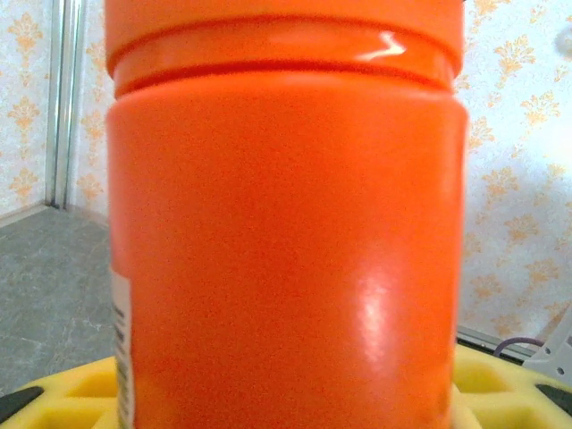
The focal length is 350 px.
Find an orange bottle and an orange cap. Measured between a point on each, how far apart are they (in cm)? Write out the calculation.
Orange bottle: pixel (287, 134), depth ~ 4.3 cm
Orange cap: pixel (131, 20), depth ~ 4.8 cm
Gap across the image ~ 2.7 cm
Depth gap = 4.8 - 4.3 = 0.5 cm
Straight-line distance = sqrt(gap across the image**2 + depth gap**2) = sqrt(2.7**2 + 0.5**2) = 2.7 cm
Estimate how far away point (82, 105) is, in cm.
63.9
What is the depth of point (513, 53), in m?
0.516
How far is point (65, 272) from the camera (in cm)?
50.0
